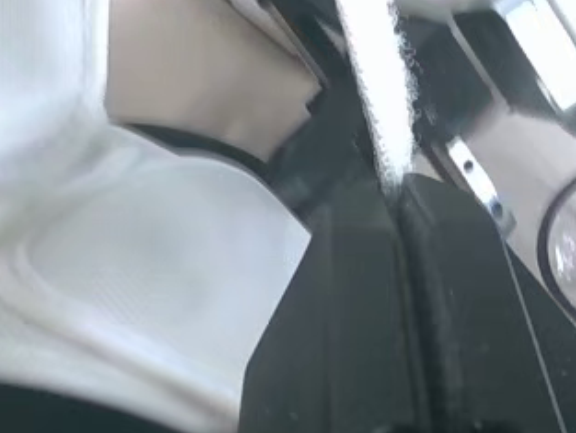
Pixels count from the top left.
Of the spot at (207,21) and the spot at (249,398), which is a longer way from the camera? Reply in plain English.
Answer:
The spot at (207,21) is the more distant one.
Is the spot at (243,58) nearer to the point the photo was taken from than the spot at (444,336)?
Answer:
no
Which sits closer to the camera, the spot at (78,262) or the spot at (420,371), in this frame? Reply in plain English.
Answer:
Going with the spot at (420,371).
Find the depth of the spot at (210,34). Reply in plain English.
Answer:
Close to 325 mm.
